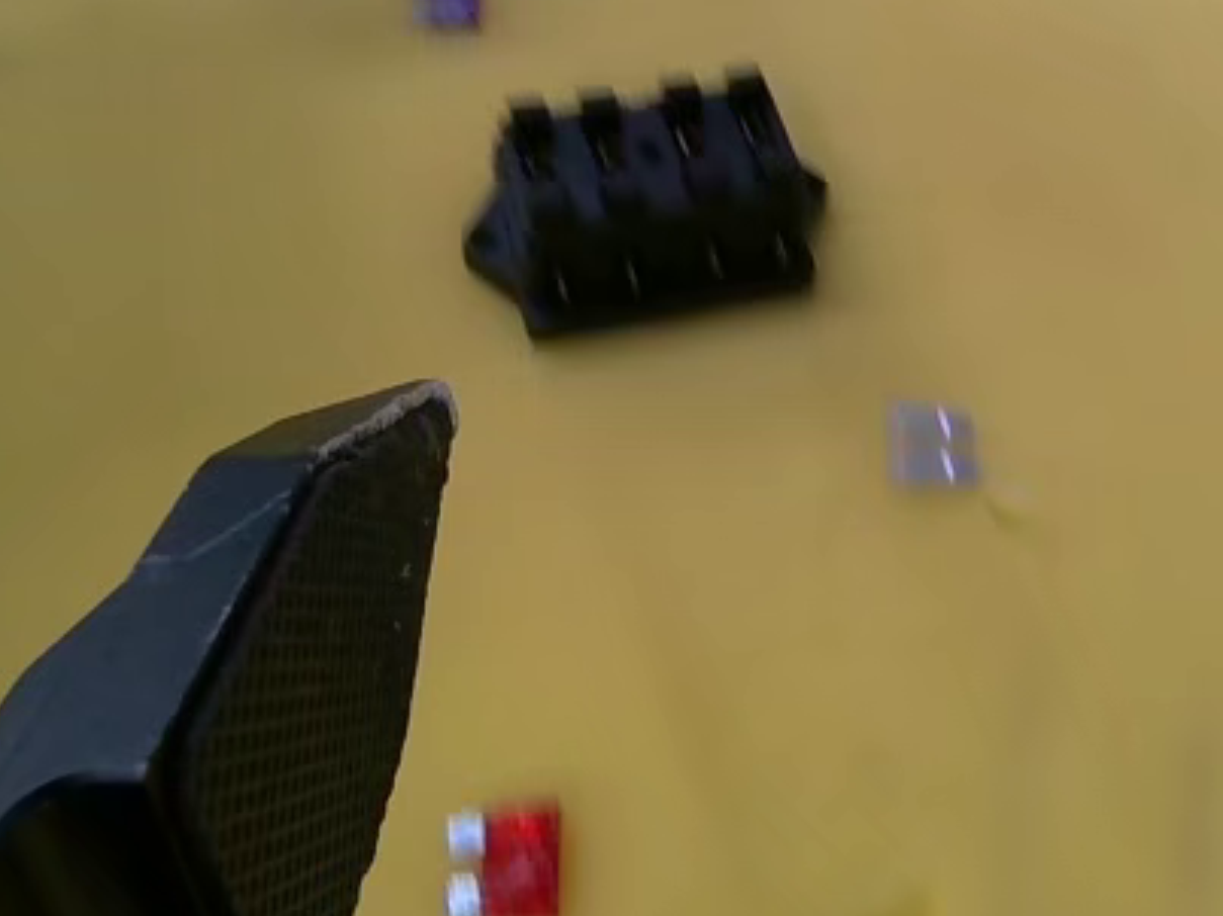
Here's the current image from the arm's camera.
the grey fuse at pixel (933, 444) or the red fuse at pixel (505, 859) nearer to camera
The red fuse, I think.
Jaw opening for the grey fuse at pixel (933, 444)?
Roughly 1.6 cm.
